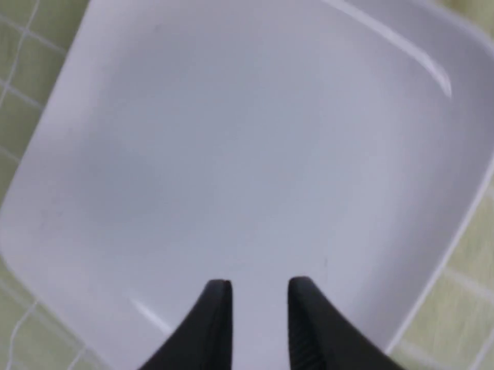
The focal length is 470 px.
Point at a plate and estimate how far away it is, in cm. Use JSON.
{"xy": [229, 154], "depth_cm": 27.2}
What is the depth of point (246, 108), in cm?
26.7
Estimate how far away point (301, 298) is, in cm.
10.1
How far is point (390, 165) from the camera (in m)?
0.238
